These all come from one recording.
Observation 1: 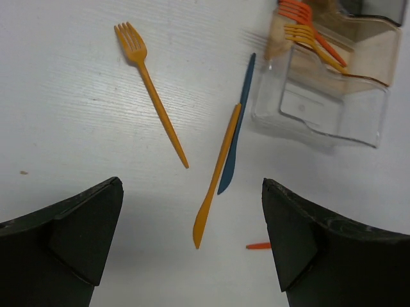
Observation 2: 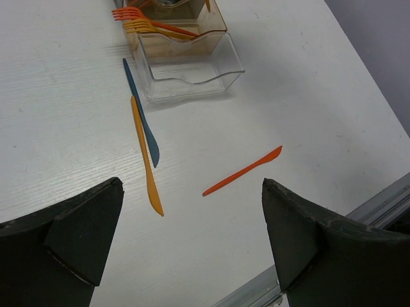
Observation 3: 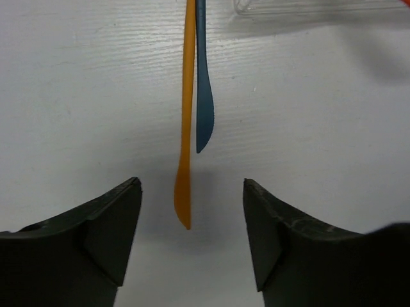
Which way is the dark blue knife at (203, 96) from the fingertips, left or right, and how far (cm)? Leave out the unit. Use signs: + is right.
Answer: 0.7
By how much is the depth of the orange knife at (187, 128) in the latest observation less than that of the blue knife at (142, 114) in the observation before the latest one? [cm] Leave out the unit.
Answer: 18.7
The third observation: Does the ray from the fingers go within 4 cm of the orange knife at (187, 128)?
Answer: Yes.
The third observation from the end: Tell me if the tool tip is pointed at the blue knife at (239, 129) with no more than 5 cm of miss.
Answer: No.
